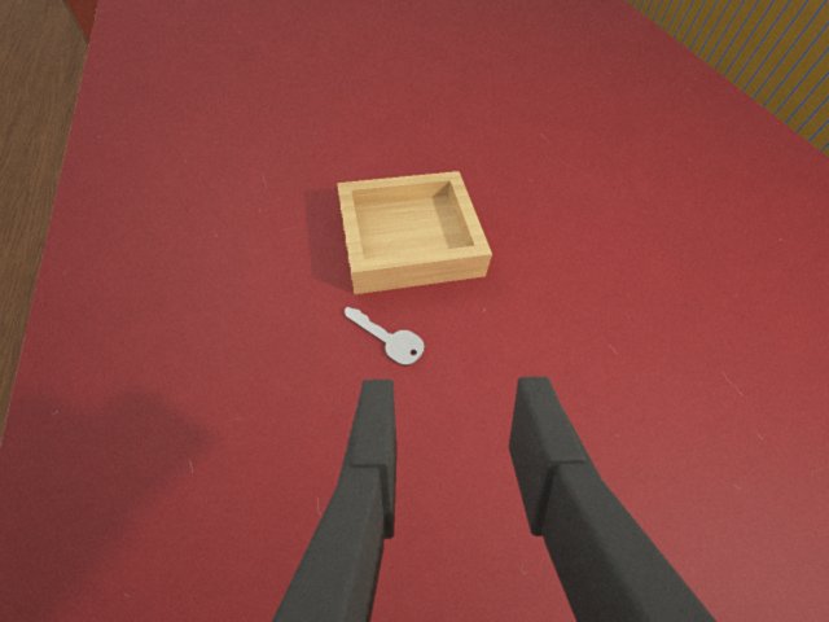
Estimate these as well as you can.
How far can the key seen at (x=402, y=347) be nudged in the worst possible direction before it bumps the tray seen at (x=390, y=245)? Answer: approximately 1 cm
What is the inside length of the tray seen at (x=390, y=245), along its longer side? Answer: approximately 7 cm
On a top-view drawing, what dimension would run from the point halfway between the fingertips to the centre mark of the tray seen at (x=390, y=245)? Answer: approximately 16 cm
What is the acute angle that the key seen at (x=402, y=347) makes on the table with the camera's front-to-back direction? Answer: approximately 59 degrees
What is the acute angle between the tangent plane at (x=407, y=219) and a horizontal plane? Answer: approximately 0 degrees
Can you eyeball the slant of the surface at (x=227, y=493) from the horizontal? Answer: approximately 0 degrees
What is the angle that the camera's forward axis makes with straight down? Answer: approximately 33 degrees
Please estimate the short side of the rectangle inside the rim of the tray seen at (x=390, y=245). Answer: approximately 6 cm
